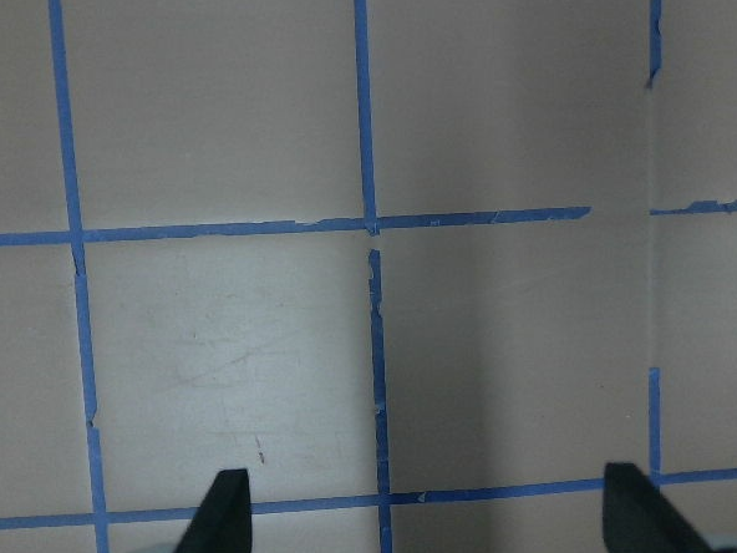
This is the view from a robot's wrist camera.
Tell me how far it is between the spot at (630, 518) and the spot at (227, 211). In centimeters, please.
40.5

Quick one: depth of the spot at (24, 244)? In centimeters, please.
47.5

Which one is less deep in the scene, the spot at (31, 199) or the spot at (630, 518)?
spot at (630, 518)

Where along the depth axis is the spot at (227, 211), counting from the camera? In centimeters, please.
47.8

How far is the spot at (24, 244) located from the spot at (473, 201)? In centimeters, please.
37.1

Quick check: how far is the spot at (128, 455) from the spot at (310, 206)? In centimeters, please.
26.2

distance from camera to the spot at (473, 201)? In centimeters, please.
48.4

